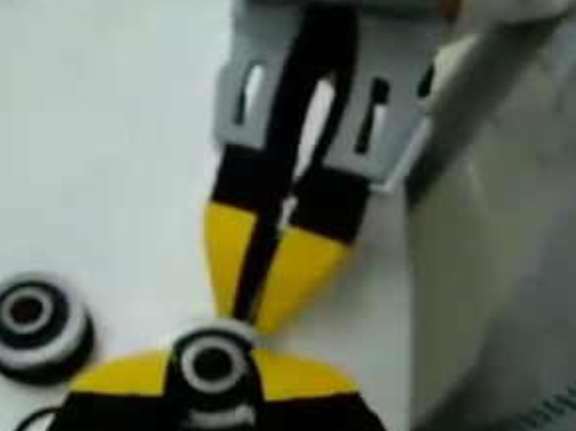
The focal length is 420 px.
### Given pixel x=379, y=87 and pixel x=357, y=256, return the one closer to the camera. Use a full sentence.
Pixel x=379, y=87 and pixel x=357, y=256 differ in depth, and the closer of them is pixel x=379, y=87.

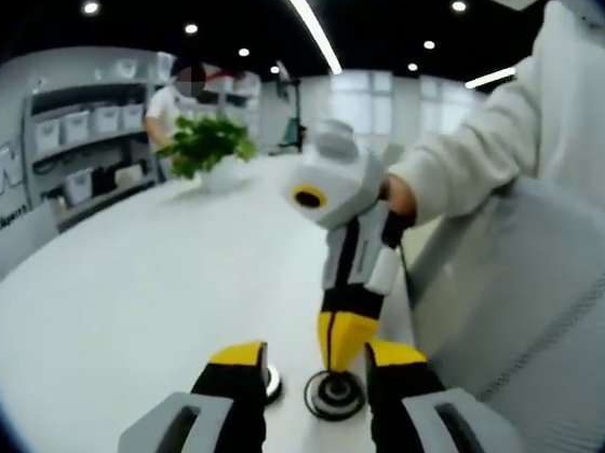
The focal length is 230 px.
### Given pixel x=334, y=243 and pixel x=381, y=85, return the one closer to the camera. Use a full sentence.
Pixel x=334, y=243 and pixel x=381, y=85 differ in depth, and the closer of them is pixel x=334, y=243.

